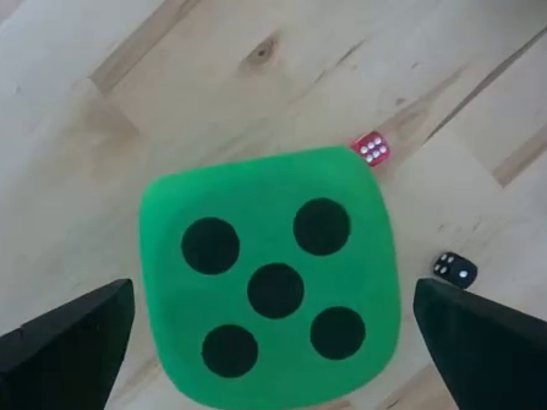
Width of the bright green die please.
It's about 74 mm across.

